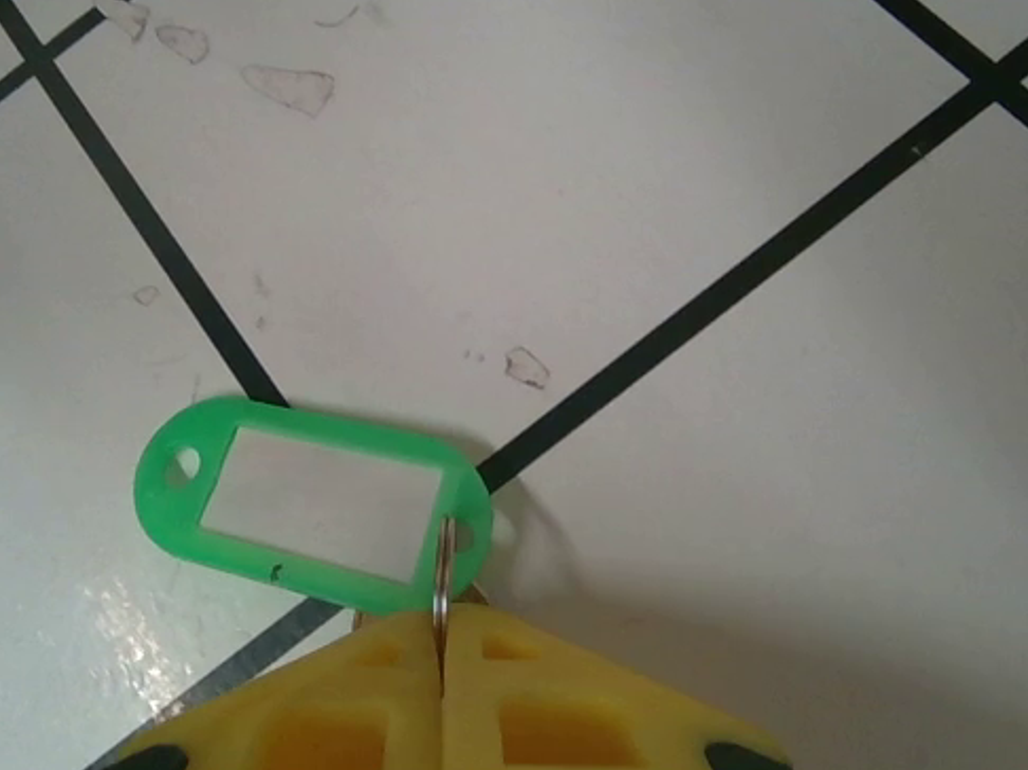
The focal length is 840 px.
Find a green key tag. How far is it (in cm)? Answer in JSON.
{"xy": [314, 510], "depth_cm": 10.9}
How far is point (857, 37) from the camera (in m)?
0.111
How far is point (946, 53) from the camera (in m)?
0.108
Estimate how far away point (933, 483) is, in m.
0.096
